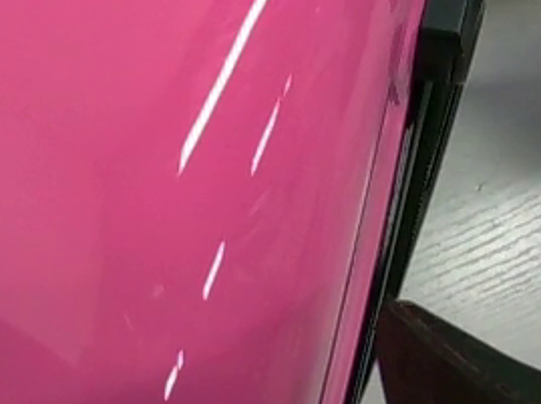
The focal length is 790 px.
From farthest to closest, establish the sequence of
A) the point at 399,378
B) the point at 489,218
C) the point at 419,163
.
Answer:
1. the point at 489,218
2. the point at 419,163
3. the point at 399,378

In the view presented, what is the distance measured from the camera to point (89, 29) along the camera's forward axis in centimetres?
15.2

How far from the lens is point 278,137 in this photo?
0.478 ft

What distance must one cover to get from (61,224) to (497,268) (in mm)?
260

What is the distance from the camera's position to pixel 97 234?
0.143 metres

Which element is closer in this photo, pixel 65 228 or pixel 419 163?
pixel 65 228

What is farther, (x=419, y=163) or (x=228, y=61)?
(x=419, y=163)

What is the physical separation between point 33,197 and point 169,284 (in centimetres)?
3.2

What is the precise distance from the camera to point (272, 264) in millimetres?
145

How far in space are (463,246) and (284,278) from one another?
23.5 cm

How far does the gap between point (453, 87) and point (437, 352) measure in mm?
128

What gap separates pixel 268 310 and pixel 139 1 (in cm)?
6.4

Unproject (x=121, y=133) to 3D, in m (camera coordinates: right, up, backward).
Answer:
(-0.028, 0.013, -0.146)

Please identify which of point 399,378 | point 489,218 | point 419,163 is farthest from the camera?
point 489,218

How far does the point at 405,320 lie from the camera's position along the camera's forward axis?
0.135 metres

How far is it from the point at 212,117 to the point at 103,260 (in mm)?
33

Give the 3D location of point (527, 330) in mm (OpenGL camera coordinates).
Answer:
(111, -56, -356)

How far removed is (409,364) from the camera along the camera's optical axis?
13.2 centimetres

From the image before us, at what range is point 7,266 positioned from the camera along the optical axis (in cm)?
14.5

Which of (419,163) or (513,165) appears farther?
(513,165)

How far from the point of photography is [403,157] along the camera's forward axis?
0.225 metres

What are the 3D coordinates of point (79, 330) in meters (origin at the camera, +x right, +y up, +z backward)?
(-0.035, -0.023, -0.140)

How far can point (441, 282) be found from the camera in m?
0.363
